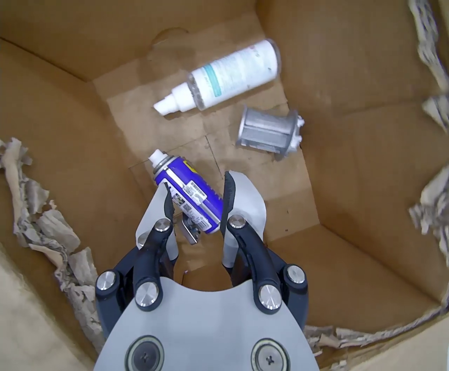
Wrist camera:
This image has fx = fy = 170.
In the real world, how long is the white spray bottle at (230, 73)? It measures roughly 5.7 inches.
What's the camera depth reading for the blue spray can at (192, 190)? Approximately 7.4 inches.
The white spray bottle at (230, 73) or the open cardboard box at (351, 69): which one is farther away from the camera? The white spray bottle sits farther back.
